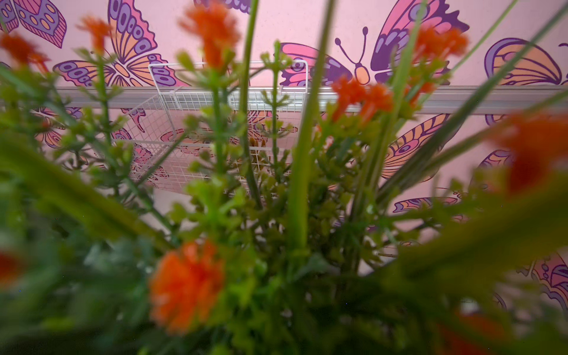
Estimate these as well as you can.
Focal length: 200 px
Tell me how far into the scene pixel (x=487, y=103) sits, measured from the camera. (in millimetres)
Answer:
293 mm
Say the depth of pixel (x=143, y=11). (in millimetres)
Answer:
321 mm
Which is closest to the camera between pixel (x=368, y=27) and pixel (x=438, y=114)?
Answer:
pixel (x=368, y=27)
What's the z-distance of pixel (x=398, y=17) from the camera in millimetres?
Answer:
278 mm
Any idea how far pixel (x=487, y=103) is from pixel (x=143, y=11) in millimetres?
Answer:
546 mm
